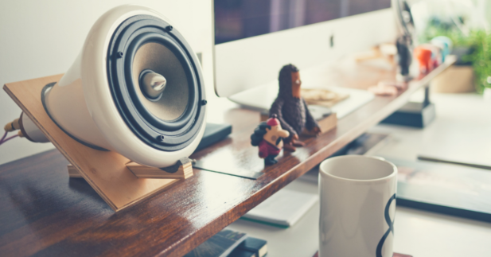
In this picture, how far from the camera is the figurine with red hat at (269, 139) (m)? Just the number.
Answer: 0.622
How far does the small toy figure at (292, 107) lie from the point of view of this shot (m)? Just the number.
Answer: 0.686
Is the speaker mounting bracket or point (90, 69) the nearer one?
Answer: point (90, 69)
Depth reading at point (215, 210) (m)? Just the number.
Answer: 0.529
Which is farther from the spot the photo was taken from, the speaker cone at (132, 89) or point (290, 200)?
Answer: point (290, 200)
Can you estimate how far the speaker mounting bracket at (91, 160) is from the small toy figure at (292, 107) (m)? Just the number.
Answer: 0.250
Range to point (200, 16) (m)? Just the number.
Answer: 0.896
